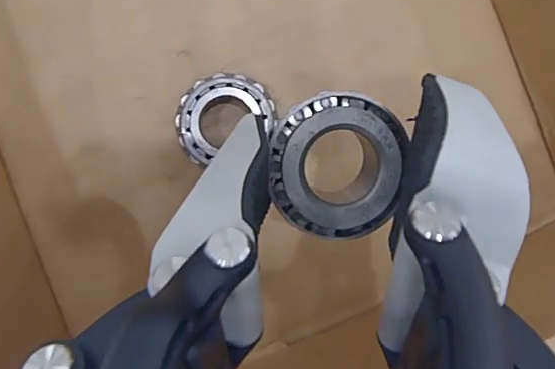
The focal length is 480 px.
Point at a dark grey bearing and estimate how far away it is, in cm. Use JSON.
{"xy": [341, 215], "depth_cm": 12.0}
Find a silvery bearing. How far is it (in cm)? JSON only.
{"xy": [191, 110], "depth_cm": 16.8}
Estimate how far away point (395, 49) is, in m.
0.187
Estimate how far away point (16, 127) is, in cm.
17.1
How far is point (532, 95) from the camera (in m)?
0.187
